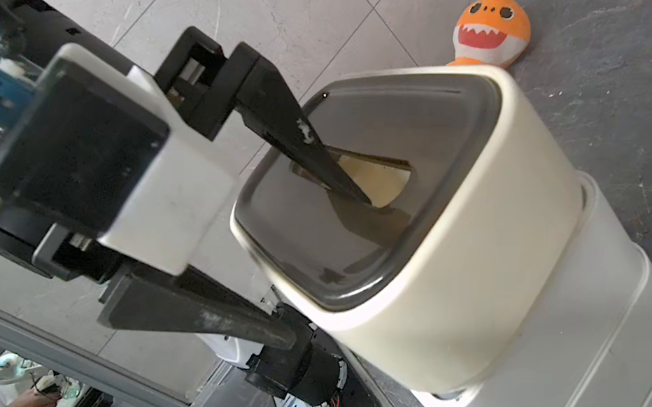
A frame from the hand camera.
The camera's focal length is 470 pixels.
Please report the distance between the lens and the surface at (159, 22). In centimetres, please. ~75.2 centimeters
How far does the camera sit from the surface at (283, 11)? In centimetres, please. ~80.1 centimeters
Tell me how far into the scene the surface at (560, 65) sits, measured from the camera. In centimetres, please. ~63.7 centimeters
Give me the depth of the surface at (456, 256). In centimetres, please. ~15.6 centimeters
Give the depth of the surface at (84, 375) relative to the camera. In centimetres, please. ~82.1 centimeters
